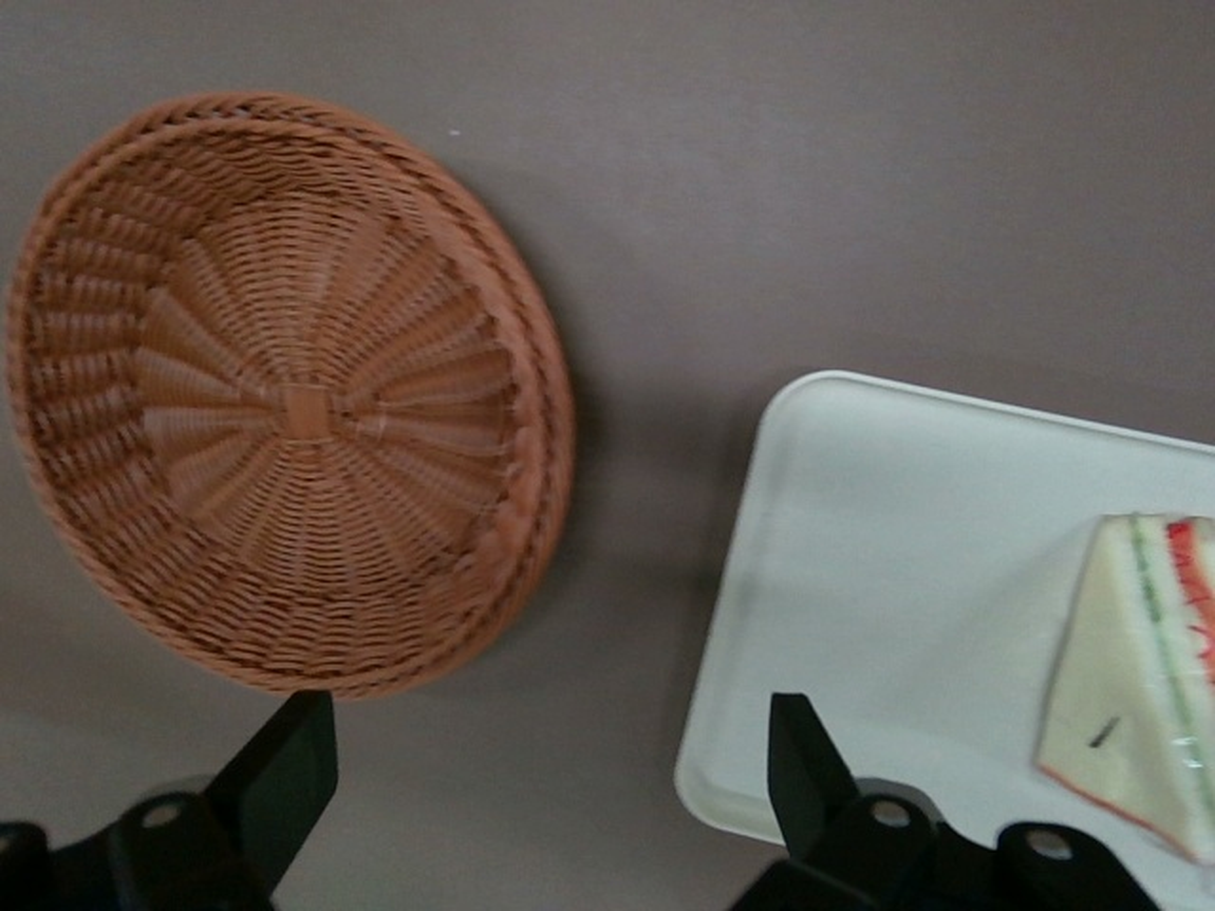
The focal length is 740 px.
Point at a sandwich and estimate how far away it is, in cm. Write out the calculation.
Pixel: (1140, 684)
Edges: (1124, 517), (1124, 817)
Size in pixels = 817 - 517 = 300 px
True size ≈ 14.0 cm
Depth = focal length × true size / size in pixels = 740 × 14.0 / 300 = 34.5 cm
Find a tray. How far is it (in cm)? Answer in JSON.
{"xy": [893, 608], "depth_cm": 38.0}
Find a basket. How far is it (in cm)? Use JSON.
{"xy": [287, 397], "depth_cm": 38.9}
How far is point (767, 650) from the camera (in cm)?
39.6
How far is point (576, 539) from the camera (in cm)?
39.8
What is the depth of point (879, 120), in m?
0.329
